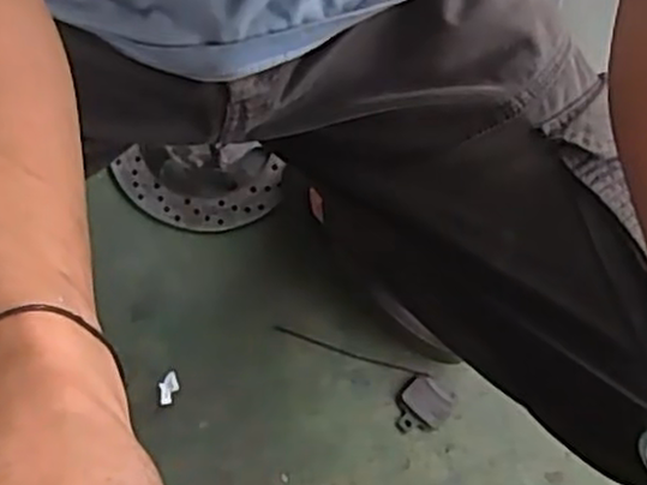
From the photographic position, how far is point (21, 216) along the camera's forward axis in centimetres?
22.2

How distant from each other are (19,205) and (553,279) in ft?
1.01

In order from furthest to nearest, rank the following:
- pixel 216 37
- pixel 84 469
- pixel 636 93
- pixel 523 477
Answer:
1. pixel 523 477
2. pixel 216 37
3. pixel 636 93
4. pixel 84 469

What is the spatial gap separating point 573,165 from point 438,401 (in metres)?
0.41

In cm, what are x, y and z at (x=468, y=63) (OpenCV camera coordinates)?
(8.2, -10.1, 45.9)

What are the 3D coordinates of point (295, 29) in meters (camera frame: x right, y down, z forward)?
(-0.015, -0.116, 0.442)

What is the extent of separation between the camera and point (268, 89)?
0.46m

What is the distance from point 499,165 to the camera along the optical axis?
45.7cm

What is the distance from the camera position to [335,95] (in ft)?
1.54

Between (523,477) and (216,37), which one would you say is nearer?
(216,37)

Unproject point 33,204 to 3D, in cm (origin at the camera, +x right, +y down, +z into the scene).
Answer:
(-8.2, -1.1, 23.0)

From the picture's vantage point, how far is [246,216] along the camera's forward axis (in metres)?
0.86

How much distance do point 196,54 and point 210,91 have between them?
2.3 centimetres

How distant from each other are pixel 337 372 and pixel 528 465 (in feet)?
0.68

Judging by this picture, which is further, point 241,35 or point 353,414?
point 353,414

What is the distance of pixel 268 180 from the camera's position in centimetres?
85.7

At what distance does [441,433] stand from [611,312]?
0.39 meters

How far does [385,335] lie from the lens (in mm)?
836

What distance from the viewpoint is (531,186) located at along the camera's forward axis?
17.78 inches

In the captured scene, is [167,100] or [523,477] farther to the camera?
[523,477]

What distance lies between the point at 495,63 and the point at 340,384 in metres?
0.45

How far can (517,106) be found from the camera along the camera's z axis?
0.45 m

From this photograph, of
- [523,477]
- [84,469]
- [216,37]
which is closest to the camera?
[84,469]
